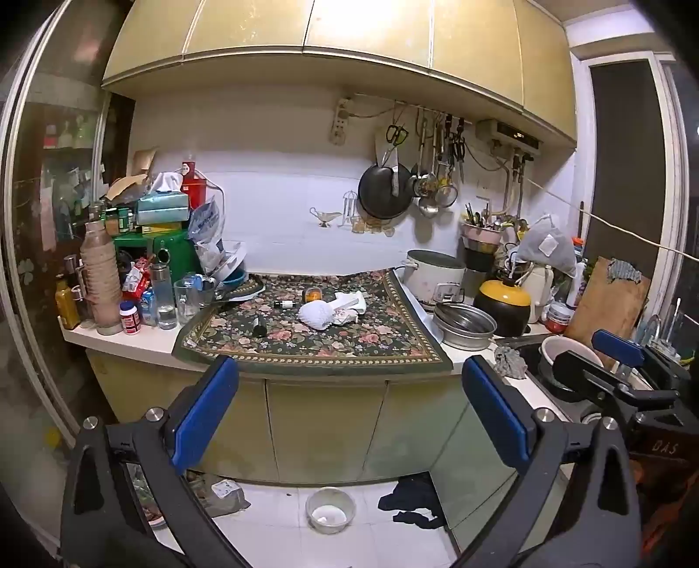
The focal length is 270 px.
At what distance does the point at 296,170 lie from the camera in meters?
0.916

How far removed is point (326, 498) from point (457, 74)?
152.9 cm

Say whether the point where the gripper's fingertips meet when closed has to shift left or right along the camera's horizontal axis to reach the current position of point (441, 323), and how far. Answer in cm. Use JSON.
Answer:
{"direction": "right", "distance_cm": 26.8}

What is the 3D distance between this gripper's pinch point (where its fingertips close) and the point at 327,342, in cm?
60.5

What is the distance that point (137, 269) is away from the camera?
602 millimetres

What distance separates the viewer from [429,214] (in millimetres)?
985

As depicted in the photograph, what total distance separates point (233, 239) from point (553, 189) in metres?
1.405

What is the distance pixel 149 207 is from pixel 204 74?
0.467 meters

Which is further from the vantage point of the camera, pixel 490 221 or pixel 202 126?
pixel 490 221

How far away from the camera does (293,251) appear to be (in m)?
1.048

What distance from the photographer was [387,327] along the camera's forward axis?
0.824 meters

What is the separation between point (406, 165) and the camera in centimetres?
93.1

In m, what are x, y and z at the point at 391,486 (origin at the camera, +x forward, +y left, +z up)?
(0.933, -0.185, -0.893)

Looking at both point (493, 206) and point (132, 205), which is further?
point (493, 206)

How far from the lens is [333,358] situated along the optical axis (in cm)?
65.8

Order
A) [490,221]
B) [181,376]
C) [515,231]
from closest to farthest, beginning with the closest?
[181,376]
[490,221]
[515,231]

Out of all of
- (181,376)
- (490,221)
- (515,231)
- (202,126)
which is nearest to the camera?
(181,376)

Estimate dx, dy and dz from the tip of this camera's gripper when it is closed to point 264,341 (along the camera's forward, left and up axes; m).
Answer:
(0.553, 0.227, -0.119)

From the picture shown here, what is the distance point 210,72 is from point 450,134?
0.894 m

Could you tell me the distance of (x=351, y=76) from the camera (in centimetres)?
66.7

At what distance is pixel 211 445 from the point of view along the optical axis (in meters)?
0.712

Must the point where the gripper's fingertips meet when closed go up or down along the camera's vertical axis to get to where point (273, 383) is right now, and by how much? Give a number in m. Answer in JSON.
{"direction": "down", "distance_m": 0.218}

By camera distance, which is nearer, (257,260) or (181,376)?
(181,376)

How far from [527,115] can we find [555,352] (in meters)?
0.822

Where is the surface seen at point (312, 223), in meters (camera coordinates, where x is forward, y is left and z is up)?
(1.014, 0.141, 0.236)

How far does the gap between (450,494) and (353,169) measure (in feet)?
4.321

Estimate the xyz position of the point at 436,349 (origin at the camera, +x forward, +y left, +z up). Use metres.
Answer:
(0.723, -0.247, -0.186)
